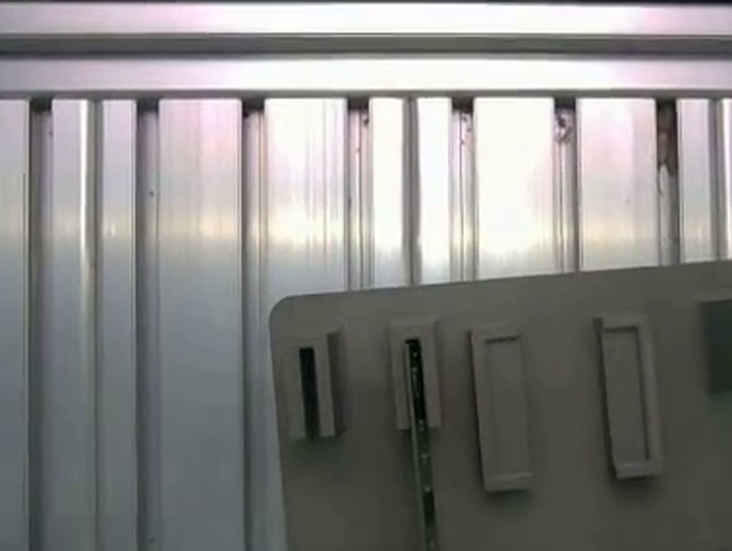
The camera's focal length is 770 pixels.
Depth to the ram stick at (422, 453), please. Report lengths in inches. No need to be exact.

11 in

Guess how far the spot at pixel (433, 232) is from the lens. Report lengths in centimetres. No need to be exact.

29 cm

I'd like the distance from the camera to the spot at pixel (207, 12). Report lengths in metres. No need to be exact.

0.30 m

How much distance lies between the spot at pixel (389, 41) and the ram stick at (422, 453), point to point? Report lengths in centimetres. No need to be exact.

16 cm

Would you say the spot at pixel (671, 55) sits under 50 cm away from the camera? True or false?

True

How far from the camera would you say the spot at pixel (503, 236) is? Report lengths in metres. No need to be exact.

0.29 m

